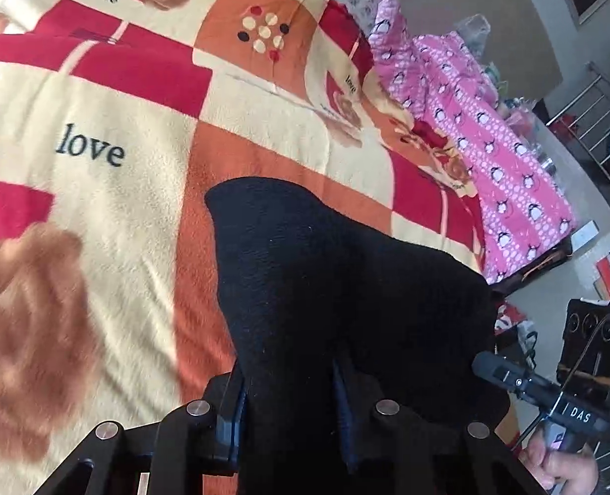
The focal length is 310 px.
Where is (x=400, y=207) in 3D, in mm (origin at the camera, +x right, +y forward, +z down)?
(126, 388, -54)

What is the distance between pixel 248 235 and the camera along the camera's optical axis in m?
0.11

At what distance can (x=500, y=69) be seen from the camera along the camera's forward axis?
1104 mm

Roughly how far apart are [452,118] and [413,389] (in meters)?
1.20

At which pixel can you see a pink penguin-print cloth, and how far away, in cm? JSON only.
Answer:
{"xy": [493, 153], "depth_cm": 89.4}

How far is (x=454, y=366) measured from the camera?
17.0 centimetres

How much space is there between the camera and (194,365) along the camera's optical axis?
0.16m

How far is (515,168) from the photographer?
0.82 m

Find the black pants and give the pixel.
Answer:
[344, 292]

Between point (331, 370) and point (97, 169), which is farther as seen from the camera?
point (97, 169)

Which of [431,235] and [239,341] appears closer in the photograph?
[239,341]

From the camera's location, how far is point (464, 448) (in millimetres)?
62

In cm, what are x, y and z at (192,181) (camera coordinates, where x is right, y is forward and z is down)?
(-8.4, 21.6, -5.1)

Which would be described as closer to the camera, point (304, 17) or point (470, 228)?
point (470, 228)

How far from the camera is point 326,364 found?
0.327ft

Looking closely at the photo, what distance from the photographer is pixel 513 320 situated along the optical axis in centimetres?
147.8

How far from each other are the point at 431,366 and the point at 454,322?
0.116ft

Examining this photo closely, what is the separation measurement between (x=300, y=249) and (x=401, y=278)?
7.4 cm

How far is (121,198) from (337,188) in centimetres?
21.2

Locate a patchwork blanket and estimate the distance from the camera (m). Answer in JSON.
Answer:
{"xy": [46, 203], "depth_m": 0.143}
